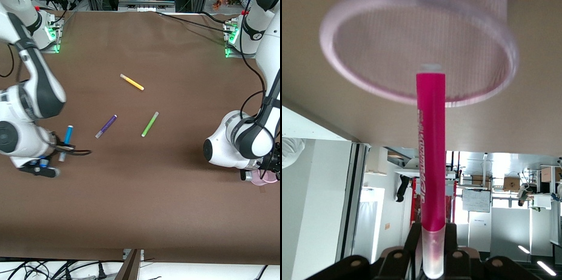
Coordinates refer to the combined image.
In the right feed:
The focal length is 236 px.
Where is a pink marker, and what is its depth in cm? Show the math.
Location: (432, 175)
Opposite edges: (419, 171), (445, 171)
Size in the image = 445 − 419 = 26 px
Real size ≈ 1.3 cm
Distance from the camera = focal length × real size ÷ size in the image = 236 × 1.3 ÷ 26 = 11.8 cm
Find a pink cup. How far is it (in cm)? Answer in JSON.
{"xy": [361, 25], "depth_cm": 12.0}
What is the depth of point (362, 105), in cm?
42.0
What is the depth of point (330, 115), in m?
0.494
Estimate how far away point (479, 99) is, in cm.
14.3
